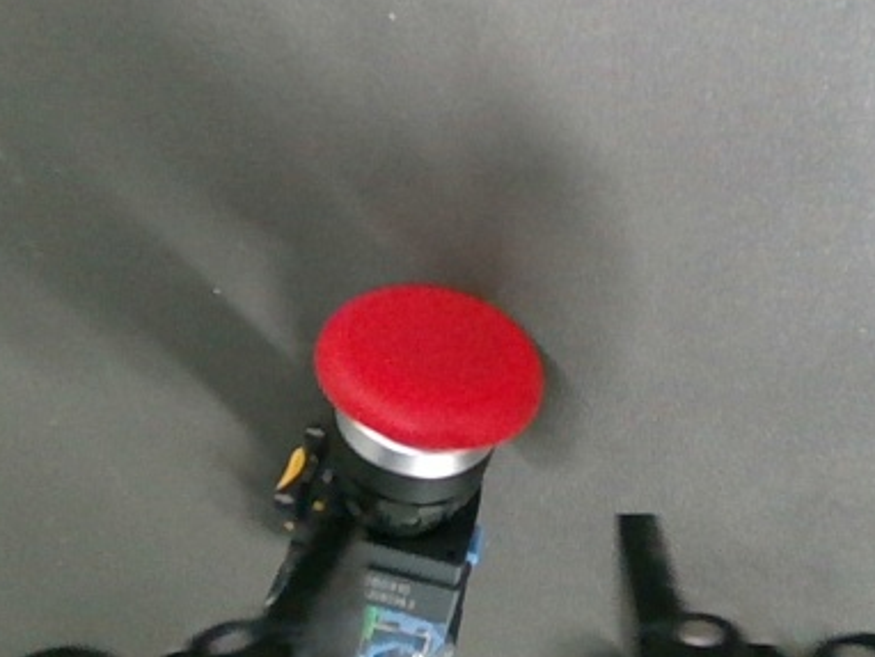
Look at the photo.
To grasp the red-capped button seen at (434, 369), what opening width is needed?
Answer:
About 0.039 m
